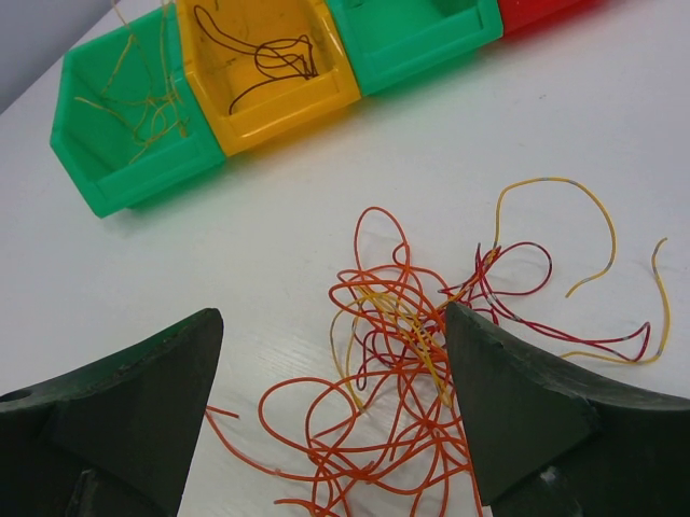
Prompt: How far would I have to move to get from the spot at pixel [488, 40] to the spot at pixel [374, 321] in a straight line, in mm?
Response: 241 millimetres

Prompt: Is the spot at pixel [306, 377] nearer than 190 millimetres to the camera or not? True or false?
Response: false

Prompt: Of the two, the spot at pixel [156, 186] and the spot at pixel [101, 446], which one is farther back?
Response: the spot at pixel [156, 186]

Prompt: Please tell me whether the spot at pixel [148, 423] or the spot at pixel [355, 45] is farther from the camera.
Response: the spot at pixel [355, 45]

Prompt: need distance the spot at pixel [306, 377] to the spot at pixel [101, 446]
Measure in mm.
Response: 187 millimetres

